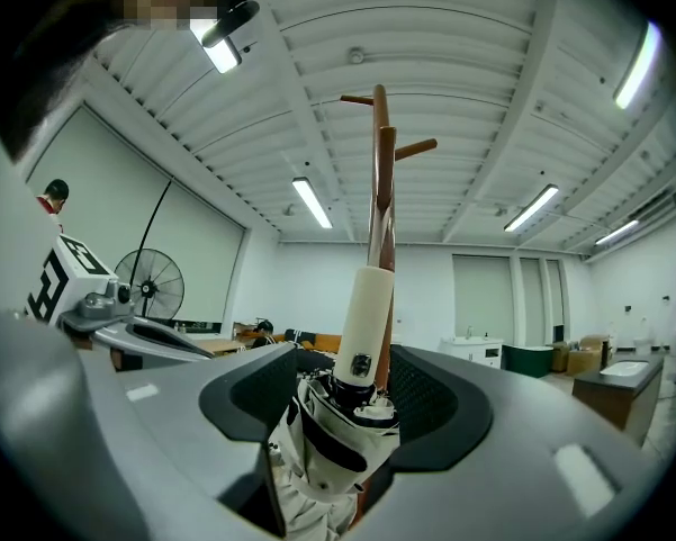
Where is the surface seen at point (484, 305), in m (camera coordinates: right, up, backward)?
(2.857, -0.712, -2.681)

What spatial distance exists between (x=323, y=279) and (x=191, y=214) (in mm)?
2704

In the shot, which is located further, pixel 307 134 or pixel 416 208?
pixel 416 208

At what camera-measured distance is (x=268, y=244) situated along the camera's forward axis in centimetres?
367.1

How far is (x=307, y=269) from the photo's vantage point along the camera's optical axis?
12.307 feet

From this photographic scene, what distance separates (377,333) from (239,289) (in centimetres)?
344.6

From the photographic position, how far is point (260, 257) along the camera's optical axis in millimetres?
3475

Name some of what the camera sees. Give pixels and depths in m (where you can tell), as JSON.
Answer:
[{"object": "folded canopy", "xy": [335, 444]}, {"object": "handle", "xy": [363, 321], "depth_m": 0.122}]

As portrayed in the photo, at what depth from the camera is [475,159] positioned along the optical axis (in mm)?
1349

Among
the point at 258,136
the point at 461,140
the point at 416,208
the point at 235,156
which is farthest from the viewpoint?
the point at 416,208

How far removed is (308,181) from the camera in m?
1.79

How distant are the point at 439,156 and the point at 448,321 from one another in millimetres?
2716

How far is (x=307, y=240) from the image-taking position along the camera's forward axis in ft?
12.55

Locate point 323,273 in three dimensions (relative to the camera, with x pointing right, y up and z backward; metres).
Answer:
(-0.314, -0.073, -3.629)

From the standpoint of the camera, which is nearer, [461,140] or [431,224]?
[461,140]

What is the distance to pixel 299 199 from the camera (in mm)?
2679

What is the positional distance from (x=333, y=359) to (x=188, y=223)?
3160 mm

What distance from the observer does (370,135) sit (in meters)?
1.42
